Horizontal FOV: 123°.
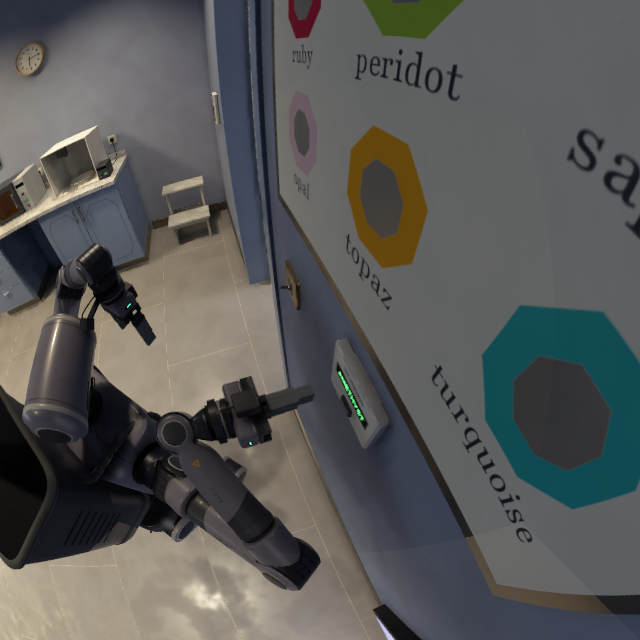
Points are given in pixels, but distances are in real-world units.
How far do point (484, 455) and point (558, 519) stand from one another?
6.8 cm

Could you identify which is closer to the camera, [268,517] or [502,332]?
[502,332]

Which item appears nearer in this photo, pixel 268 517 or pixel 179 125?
pixel 268 517

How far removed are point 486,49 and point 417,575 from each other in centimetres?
67.6

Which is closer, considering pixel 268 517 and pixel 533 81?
pixel 533 81

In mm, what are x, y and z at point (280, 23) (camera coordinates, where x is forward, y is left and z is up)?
(242, 50, 375)

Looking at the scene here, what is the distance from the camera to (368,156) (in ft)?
0.645

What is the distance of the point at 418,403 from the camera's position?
23.3 centimetres

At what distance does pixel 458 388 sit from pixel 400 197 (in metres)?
0.130

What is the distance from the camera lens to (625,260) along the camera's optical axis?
0.198ft

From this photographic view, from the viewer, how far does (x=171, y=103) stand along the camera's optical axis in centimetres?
189.8

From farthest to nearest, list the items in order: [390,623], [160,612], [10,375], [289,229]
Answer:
1. [10,375]
2. [160,612]
3. [390,623]
4. [289,229]

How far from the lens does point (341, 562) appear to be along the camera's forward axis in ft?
3.721

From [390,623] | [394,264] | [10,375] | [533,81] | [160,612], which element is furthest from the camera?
[10,375]

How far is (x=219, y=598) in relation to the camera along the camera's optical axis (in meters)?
0.965

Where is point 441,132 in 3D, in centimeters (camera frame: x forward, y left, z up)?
(12.4, -6.2, 9.6)

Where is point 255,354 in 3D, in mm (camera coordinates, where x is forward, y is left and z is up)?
(1881, 415, -222)

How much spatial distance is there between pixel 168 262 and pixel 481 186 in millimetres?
2764

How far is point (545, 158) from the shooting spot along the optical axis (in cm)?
7.8

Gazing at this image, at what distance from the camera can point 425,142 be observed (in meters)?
0.138

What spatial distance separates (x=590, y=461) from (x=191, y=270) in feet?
8.617

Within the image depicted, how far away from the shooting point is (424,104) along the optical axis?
125 millimetres

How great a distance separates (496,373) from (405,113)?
0.157m
